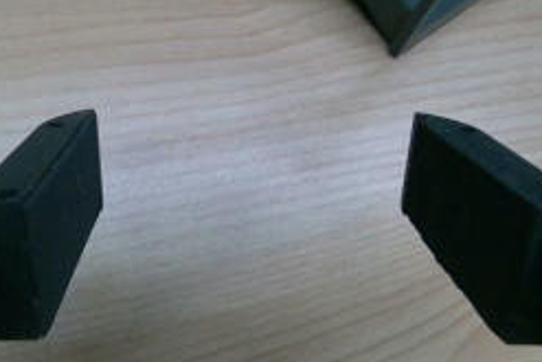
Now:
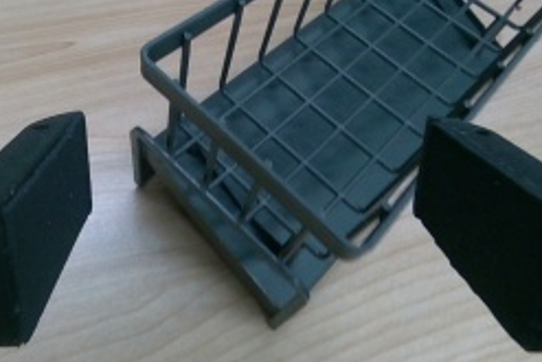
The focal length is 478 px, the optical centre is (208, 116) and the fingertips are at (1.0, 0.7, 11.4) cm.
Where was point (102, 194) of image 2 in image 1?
out of view
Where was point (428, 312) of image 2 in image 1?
out of view
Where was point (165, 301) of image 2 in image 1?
[270, 14]
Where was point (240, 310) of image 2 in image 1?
[356, 36]
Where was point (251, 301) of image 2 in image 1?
[369, 29]
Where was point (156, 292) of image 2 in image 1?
[259, 5]
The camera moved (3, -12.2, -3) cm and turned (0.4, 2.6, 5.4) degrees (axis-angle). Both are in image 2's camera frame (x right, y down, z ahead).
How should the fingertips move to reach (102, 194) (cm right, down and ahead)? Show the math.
Match in image 1: out of view, so can't triangulate
Depth by eye: about 23.6 cm
Right of the camera = (x - centre x) * depth / focal length = (102 - 208) * 23.6 / 478 = -5.2 cm
Down from the camera = (y - centre y) * depth / focal length = (194 - 116) * 23.6 / 478 = 3.9 cm
Offset = (right, down, depth) - fingertips = (-5.2, 3.9, 23.6) - (1.0, 0.7, 11.4) = (-6.2, 3.2, 12.2) cm
Is that point where the fingertips would close? no
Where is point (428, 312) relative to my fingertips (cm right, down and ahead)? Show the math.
Match in image 1: out of view, so can't triangulate
Depth by eye: about 22.6 cm
Right of the camera: about 10.5 cm
Down from the camera: about 9.4 cm
Offset = (right, down, depth) - fingertips = (10.5, 9.4, 22.6) - (1.0, 0.7, 11.4) = (9.5, 8.7, 11.2) cm
Is that point where the fingertips would close? no
